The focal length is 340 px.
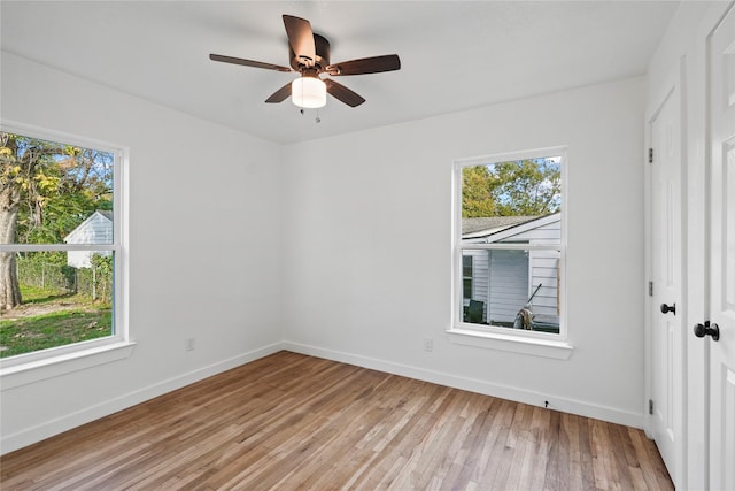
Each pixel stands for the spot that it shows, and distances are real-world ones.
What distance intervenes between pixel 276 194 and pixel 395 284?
189cm

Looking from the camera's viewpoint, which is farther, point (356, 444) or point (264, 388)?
point (264, 388)

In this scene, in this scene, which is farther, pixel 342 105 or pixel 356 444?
pixel 342 105

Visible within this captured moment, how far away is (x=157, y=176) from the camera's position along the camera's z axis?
306 centimetres

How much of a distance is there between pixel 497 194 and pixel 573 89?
3.24ft

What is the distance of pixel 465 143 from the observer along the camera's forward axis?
319 cm

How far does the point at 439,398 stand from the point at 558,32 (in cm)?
281

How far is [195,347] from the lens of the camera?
3.36 m

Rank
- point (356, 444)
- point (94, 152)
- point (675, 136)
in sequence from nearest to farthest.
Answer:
point (675, 136)
point (356, 444)
point (94, 152)

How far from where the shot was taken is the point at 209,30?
1.99 meters

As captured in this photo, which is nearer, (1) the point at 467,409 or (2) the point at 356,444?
(2) the point at 356,444

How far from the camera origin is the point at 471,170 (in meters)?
3.27

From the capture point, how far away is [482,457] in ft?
7.16

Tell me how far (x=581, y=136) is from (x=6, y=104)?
408 centimetres

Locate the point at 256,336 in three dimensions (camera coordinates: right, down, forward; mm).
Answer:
(-1291, 1057, 3998)

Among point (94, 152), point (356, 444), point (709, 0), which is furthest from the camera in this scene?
point (94, 152)

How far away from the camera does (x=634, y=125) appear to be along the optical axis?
2.52 m

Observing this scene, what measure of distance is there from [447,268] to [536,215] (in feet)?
2.98

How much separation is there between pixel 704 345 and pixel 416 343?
2.28 metres

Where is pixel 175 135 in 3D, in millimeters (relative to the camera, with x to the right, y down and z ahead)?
(-1782, -1022, 3180)

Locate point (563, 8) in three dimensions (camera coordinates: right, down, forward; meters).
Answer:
(1.03, -1.25, 1.81)

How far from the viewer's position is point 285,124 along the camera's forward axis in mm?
3570

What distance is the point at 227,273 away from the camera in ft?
12.1
